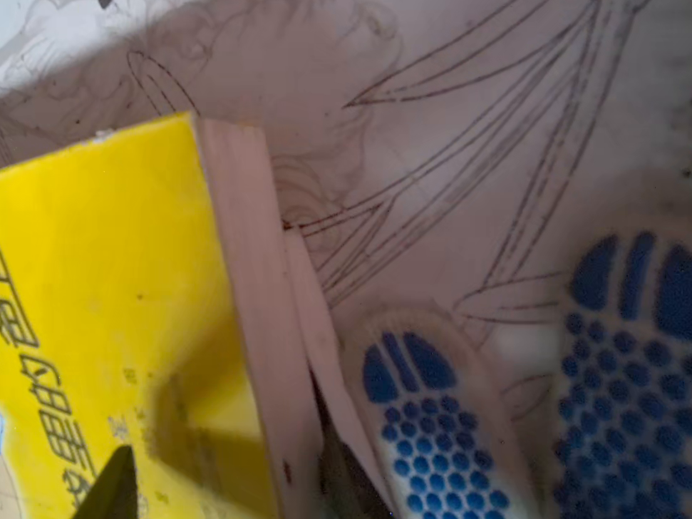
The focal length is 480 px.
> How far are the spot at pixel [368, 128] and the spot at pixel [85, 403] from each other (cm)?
about 8.4 cm
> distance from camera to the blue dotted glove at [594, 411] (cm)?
about 9.2 cm
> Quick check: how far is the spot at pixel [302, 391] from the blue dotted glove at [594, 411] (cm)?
about 4.8 cm
